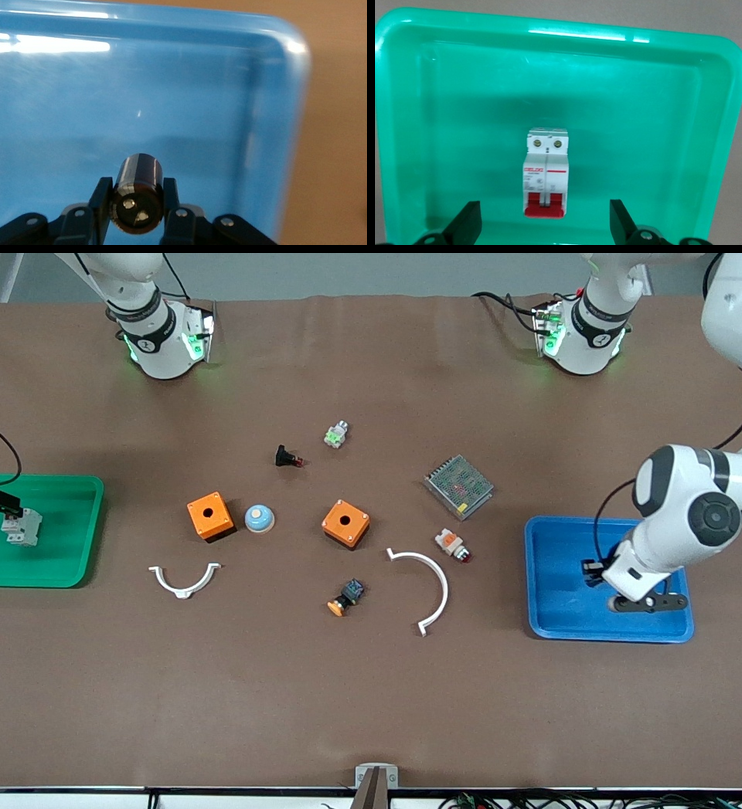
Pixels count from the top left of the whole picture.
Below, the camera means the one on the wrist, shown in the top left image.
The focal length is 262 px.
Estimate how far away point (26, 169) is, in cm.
24.2
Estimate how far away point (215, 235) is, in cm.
10.8
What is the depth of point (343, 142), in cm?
24.1
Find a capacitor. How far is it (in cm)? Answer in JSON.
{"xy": [138, 189], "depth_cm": 13.4}
